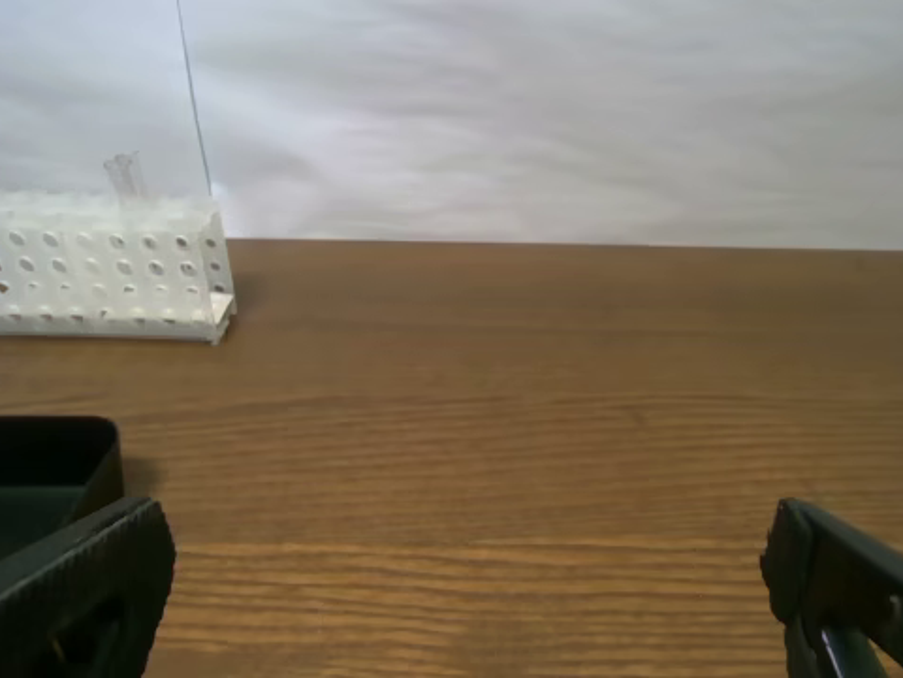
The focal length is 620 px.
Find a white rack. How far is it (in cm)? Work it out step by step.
Position in the image: (74, 264)
Opposite edges: (79, 333), (84, 194)
Span in the image = √((84 - 79)² + (333 - 194)²) = 139 px
Actual span ≈ 10.1 cm
Depth = focal length · actual span / span in the image = 620 · 10.1 / 139 = 45.1 cm
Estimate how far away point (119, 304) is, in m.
0.445
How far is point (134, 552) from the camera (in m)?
0.090
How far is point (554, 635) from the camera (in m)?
0.270
